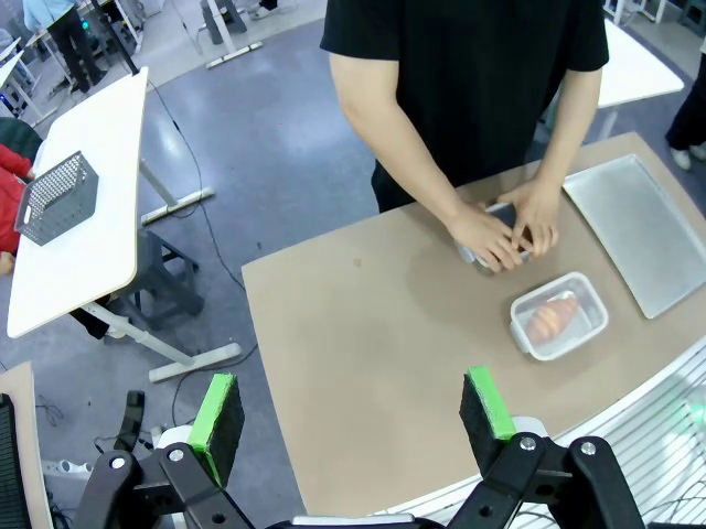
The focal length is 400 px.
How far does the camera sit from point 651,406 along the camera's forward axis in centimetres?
63.3

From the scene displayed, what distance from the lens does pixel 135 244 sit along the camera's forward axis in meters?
1.008

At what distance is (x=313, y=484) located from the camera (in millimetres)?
670

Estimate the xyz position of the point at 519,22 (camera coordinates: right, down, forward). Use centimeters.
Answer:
(28.8, -43.0, 55.8)

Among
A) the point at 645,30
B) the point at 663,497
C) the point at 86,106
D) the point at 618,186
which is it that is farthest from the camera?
the point at 645,30

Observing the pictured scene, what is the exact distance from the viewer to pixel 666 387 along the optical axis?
0.634 metres

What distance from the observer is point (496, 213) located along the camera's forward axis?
836 millimetres

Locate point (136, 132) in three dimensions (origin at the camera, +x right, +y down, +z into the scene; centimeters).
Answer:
(-80.2, -51.0, 127.2)

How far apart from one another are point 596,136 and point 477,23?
6.450 ft

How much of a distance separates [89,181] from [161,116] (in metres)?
1.942

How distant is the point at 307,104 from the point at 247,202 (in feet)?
2.769

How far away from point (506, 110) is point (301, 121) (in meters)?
1.878

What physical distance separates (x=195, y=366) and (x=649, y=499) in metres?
1.791

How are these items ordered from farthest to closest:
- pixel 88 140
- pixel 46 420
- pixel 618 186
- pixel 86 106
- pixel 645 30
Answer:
1. pixel 645 30
2. pixel 46 420
3. pixel 86 106
4. pixel 88 140
5. pixel 618 186

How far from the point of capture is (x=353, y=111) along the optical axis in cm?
69.1

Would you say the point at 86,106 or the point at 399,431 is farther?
the point at 86,106

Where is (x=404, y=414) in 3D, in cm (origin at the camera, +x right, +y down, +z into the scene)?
(9.6, 26.9, 70.9)

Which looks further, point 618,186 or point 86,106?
point 86,106

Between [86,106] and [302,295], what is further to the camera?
[86,106]

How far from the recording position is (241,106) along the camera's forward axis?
2.586m

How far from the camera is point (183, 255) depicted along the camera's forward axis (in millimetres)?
1895

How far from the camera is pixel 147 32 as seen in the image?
148.24 inches

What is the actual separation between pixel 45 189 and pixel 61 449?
1463mm
